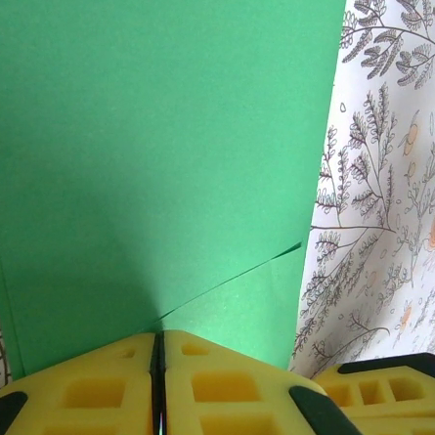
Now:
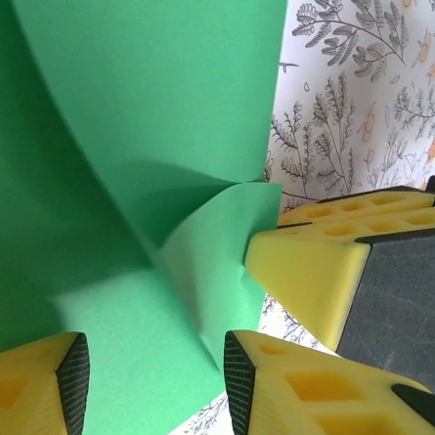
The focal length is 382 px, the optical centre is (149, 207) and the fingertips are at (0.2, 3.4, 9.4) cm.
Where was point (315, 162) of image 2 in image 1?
[350, 188]
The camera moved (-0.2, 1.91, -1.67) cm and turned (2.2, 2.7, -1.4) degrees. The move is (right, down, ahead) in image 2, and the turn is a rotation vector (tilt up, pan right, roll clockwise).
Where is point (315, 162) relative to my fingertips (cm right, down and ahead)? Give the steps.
Same point in image 1: (350, 188)
Lens distortion: small
Without the rotation = (350, 188) rotated by (-2.2, -2.7, 1.4) degrees = (328, 208)
Parallax in y = 208 - 162 = 46 px
Pixels from centre = 208 - 207 = 1 px
Depth = (focal length * move down - pixels from centre * move ahead) / parallax = (382 * 1.91 - 1 * (-1.67)) / 46 = (729.62 - (-1.67)) / 46 = 731.29 / 46 = 15.9 cm
Right of the camera = (x - centre x) * depth / focal length = (315 - 149) * 15.9 / 382 = 6.9 cm
Down from the camera = (y - centre y) * depth / focal length = (162 - 207) * 15.9 / 382 = -1.9 cm
Offset = (right, down, depth) - fingertips = (6.9, -1.9, 15.9) - (0.2, 3.4, 9.4) = (6.7, -5.3, 6.5) cm
Between the fingers? no
